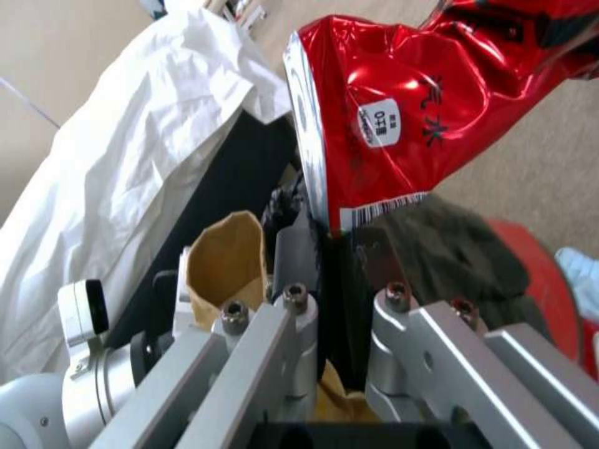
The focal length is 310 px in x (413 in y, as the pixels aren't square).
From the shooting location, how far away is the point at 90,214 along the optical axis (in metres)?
0.549

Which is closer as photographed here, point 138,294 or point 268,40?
point 138,294

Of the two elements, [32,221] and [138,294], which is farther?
[138,294]

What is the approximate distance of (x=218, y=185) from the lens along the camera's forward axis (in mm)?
683

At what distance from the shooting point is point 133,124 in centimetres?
55.5

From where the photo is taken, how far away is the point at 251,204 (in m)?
0.731

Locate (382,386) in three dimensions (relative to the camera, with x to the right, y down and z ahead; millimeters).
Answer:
(25, 37, 92)

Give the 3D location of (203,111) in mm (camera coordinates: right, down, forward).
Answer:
(-193, -173, 613)

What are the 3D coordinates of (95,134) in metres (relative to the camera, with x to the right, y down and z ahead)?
(-0.356, -0.119, 0.526)

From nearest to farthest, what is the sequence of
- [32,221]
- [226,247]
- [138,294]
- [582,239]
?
[226,247]
[582,239]
[32,221]
[138,294]

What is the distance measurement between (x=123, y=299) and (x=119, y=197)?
0.166 meters

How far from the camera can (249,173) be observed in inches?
27.96

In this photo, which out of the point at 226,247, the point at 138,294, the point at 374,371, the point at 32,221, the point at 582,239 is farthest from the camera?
the point at 138,294

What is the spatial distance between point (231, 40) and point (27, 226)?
46.0 centimetres

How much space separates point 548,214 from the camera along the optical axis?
1.562ft

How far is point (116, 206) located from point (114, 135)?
96 mm

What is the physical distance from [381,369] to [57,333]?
685mm

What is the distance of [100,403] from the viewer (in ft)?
0.866

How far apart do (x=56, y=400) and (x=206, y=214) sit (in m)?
0.446

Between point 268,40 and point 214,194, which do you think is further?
point 268,40

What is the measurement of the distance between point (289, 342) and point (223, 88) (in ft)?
2.033

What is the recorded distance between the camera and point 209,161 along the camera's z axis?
2.175 ft

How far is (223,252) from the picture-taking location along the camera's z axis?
0.262 metres
